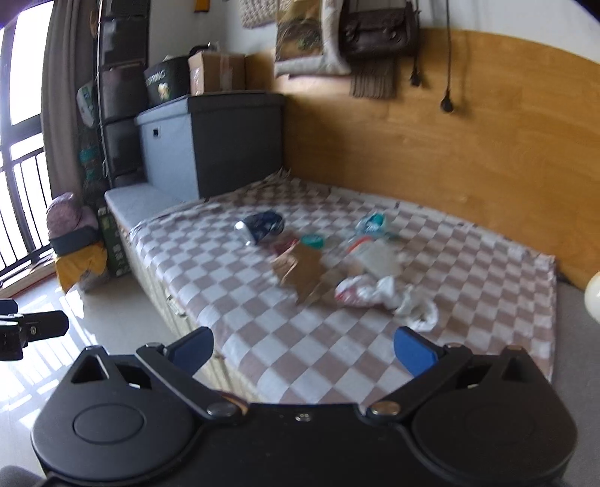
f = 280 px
Between point (191, 219) and point (109, 79), the nearer to the camera turns out to be point (191, 219).
Between point (115, 259) and point (413, 95), the nearer to the camera turns out to be point (413, 95).
Between point (147, 202) and point (424, 76), the nearer to the camera turns out to be point (424, 76).
The actual distance between point (115, 259) and point (413, 95) is close to 167.8 cm.
Point (109, 79) and point (255, 52) sit about 78.1 cm from each other.
A straight line from point (191, 219) to point (424, 76) would be 74.2 cm long.
Looking through the camera, point (255, 52) is about 90.6 cm away.
